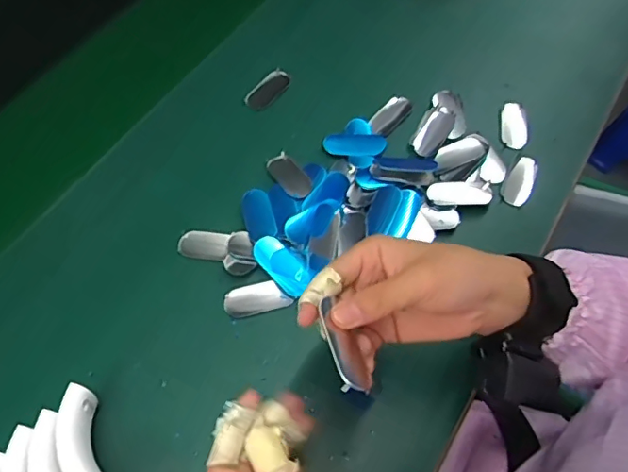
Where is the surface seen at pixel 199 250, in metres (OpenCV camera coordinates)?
(-0.098, 0.013, 0.457)

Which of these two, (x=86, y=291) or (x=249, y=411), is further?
(x=86, y=291)

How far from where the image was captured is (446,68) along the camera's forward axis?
0.582 m

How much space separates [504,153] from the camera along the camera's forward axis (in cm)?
51.3

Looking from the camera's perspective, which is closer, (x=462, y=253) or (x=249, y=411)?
(x=249, y=411)

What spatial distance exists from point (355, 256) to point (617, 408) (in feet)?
0.571

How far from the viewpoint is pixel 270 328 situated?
16.89 inches

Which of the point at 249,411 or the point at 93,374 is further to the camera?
the point at 93,374

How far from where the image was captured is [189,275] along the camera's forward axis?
1.451 feet

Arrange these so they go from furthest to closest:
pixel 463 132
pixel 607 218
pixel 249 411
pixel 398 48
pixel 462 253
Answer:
pixel 607 218, pixel 398 48, pixel 463 132, pixel 462 253, pixel 249 411

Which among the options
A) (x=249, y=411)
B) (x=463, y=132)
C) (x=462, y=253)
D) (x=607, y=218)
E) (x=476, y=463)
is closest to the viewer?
(x=249, y=411)

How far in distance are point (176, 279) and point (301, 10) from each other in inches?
13.51

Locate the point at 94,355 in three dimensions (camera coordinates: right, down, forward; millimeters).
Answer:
(-164, 89, 399)

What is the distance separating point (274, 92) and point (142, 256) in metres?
0.220

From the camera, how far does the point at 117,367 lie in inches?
15.90

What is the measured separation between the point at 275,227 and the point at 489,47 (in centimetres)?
31.2

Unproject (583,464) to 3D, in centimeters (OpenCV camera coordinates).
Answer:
(14.9, 12.7, 29.6)

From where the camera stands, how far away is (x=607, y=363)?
36.5cm

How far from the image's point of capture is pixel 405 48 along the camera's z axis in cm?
59.3

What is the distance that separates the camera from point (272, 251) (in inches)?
17.43

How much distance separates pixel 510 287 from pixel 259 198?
23.4cm

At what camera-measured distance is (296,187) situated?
477mm

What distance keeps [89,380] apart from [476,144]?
39.0 centimetres
